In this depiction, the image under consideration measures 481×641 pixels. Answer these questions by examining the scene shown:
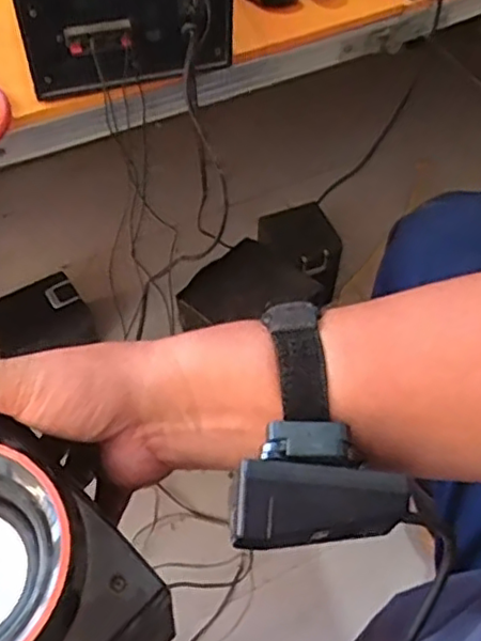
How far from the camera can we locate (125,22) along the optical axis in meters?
0.497

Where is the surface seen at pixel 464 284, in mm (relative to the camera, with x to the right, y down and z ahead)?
(98, -16, 298)

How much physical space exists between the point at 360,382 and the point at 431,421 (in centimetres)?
3.3

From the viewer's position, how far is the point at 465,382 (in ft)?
0.914

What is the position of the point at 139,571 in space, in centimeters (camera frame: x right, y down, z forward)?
(-4.2, 10.4, 28.0)

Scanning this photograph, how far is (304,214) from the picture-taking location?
97.6 cm

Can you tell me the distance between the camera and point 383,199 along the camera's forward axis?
125.7cm

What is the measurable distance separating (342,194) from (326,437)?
1033 mm

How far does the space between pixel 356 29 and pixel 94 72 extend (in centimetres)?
25.6

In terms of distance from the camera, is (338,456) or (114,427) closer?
(338,456)

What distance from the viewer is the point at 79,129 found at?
1.779ft

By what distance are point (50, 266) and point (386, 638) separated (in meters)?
0.894

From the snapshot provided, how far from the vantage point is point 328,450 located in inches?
10.82

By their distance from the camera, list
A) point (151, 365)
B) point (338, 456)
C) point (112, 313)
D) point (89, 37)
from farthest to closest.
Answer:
1. point (112, 313)
2. point (89, 37)
3. point (151, 365)
4. point (338, 456)

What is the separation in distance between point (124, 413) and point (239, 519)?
74 millimetres

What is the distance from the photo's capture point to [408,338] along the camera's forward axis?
290 millimetres

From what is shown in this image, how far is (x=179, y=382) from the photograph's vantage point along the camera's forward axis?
0.989 ft

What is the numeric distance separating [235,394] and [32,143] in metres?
0.353

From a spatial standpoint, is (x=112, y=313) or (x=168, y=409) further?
(x=112, y=313)

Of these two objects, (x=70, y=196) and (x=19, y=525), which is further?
(x=70, y=196)

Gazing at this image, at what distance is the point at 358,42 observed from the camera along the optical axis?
0.636 m

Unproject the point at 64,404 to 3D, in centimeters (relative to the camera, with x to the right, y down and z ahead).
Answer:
(-7.7, 3.7, 29.1)

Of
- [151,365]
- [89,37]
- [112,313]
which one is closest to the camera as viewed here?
[151,365]
